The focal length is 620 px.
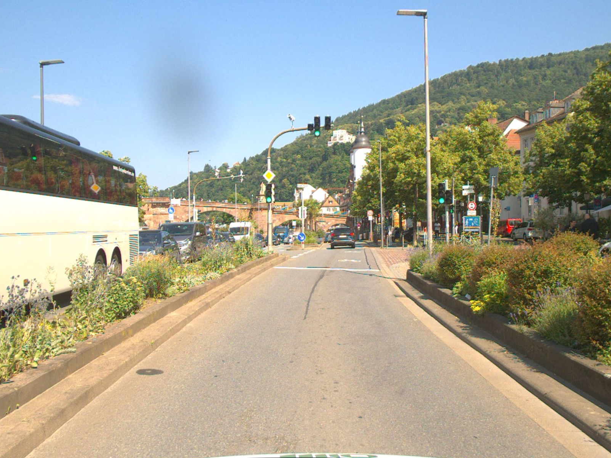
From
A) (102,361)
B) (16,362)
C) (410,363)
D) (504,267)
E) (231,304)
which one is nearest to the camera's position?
(16,362)

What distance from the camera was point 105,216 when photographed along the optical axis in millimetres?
15253

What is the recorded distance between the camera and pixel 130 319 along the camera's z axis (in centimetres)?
865

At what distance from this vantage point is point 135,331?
24.7 feet

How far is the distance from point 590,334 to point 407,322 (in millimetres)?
4165

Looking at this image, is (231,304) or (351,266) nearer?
(231,304)

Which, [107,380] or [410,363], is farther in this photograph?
[410,363]

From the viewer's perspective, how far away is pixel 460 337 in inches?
336

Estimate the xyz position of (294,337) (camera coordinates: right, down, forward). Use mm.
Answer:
(-148, 1426, 8471)

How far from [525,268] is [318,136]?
1996 centimetres

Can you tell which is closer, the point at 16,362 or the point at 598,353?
the point at 16,362

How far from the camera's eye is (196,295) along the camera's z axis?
11.4 metres

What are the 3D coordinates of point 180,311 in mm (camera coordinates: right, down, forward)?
(-2009, 1267, 9904)

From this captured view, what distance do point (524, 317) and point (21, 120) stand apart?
9145mm

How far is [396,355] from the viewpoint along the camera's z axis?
7499 mm

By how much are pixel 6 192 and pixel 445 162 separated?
36251 millimetres

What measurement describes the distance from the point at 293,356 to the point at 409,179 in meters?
36.7

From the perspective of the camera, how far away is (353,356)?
286 inches

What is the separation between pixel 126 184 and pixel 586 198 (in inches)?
1560

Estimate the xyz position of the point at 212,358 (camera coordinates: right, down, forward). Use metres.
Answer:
(-1.06, 1.41, 7.05)

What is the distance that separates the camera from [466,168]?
4507cm

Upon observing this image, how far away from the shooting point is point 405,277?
1785cm

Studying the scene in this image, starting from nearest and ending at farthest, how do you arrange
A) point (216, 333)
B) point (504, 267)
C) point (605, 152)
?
point (216, 333), point (504, 267), point (605, 152)
